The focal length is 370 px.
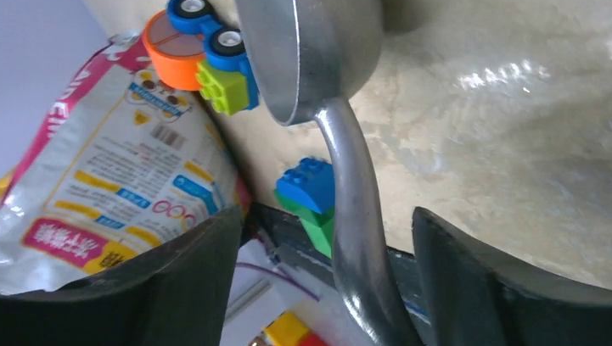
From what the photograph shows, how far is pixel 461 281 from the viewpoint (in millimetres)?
93

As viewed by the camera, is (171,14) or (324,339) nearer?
(171,14)

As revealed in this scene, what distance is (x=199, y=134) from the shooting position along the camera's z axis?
1.386ft

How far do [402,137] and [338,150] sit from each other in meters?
0.077

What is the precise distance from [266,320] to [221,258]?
90.9 centimetres

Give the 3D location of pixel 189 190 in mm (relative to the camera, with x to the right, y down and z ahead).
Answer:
(-125, 19, 406)

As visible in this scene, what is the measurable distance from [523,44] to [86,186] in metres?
0.380

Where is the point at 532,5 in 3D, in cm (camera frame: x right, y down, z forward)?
(6.7, -5.0, 10.3)

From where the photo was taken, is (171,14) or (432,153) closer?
(432,153)

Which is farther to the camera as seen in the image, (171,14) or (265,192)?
(265,192)

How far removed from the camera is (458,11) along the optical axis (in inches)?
4.84

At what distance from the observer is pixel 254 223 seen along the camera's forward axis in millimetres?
622

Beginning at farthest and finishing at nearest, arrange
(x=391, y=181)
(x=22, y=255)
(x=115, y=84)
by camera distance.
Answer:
(x=115, y=84) > (x=22, y=255) > (x=391, y=181)

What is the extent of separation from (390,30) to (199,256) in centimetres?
11.7

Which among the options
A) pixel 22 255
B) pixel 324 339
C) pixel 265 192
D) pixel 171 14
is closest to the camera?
pixel 171 14

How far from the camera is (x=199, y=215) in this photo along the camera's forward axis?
409 mm

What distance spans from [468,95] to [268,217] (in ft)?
1.393

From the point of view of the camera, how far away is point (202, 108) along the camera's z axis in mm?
441

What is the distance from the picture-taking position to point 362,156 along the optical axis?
0.402ft

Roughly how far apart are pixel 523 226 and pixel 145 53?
1.321 feet

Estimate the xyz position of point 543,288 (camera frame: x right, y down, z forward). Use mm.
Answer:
(48, 23, 71)

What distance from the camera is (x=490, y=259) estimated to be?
0.091m

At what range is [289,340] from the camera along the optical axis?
0.879 metres
